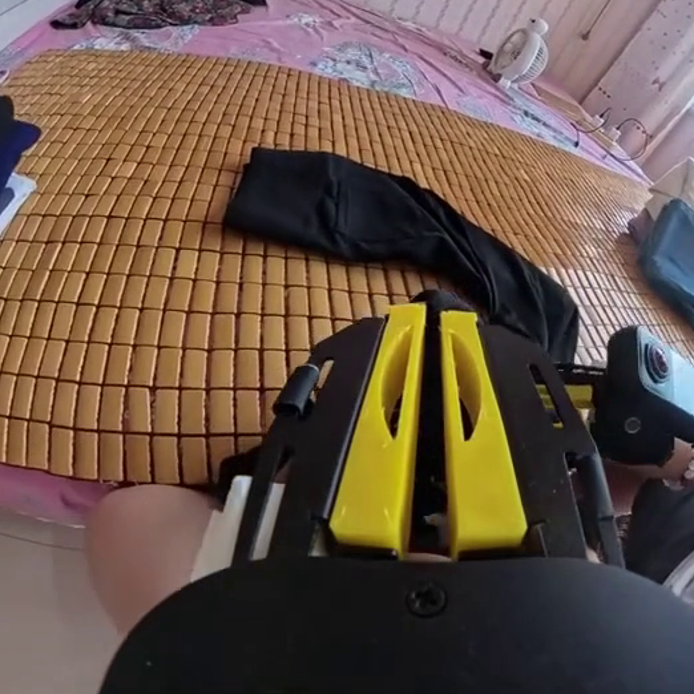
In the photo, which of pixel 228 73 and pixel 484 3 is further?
pixel 484 3

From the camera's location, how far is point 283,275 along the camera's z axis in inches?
18.75

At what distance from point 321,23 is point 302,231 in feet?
4.279

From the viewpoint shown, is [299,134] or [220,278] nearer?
[220,278]

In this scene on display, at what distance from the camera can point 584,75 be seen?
5.973 feet

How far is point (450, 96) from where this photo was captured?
3.344ft

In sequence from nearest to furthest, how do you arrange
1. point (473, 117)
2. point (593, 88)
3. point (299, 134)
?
1. point (299, 134)
2. point (473, 117)
3. point (593, 88)

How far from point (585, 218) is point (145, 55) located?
1.266 metres

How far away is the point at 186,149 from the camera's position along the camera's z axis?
1.845 ft

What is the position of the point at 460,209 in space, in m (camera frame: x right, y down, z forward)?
(0.219, -0.273, 0.681)

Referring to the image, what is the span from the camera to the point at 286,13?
113.3 centimetres

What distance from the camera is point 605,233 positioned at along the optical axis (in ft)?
2.676

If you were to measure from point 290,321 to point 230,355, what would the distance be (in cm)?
8.2

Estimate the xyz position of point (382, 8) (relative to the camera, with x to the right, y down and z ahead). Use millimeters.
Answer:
(80, -1915, 1590)

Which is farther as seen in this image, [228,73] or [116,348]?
[228,73]

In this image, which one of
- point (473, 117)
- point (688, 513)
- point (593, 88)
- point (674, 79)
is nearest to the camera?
point (688, 513)

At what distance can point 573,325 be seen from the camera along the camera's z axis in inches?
22.35

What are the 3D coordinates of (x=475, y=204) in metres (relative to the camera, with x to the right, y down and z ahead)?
(0.259, -0.297, 0.703)

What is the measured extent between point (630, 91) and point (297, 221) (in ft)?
8.763

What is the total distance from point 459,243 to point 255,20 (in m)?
1.188

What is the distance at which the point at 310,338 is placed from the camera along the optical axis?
1.440 feet

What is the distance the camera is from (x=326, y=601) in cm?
5.3

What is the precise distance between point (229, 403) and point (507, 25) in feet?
8.570
